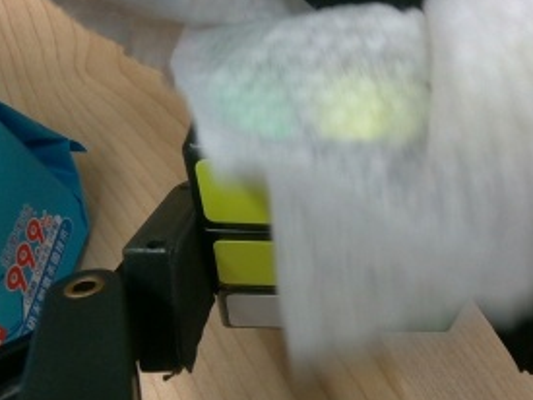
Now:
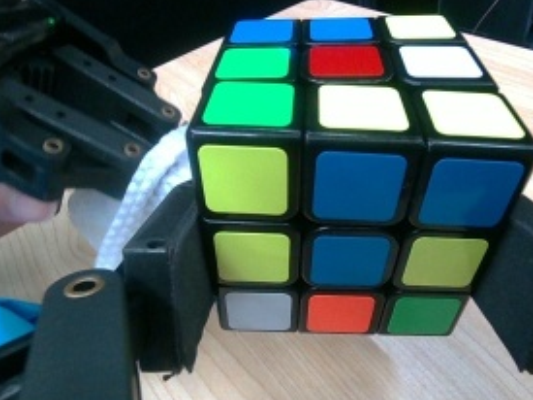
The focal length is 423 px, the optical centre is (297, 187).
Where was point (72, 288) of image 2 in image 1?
on the gripper
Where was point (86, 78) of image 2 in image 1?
out of view
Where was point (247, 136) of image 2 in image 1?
moved
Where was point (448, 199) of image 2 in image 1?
moved
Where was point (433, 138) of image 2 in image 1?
moved
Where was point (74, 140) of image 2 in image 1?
out of view
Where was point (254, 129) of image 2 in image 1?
moved
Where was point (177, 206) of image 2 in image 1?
on the gripper
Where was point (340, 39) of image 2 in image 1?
out of view
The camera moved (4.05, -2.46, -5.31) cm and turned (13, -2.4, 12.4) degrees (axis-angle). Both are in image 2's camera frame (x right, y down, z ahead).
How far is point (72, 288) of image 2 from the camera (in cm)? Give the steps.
Same point in image 1: it moves with the camera, so can't triangulate
Estimated depth ~ 6.0 cm
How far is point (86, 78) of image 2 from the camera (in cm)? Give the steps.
Same point in image 1: out of view, so can't triangulate
Estimated depth ~ 14.8 cm
